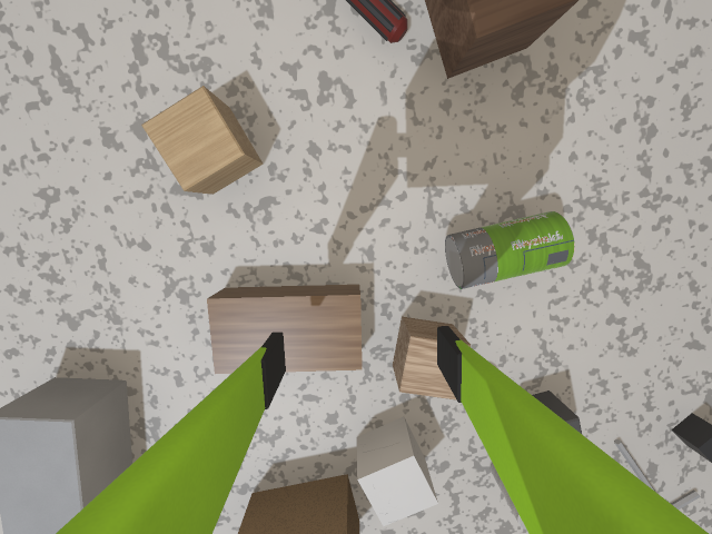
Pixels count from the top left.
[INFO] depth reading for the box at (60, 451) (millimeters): 180
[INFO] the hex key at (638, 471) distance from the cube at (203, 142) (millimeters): 353
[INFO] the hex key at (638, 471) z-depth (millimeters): 232
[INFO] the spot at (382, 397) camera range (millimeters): 224
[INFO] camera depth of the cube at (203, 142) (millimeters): 160
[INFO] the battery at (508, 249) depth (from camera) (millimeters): 175
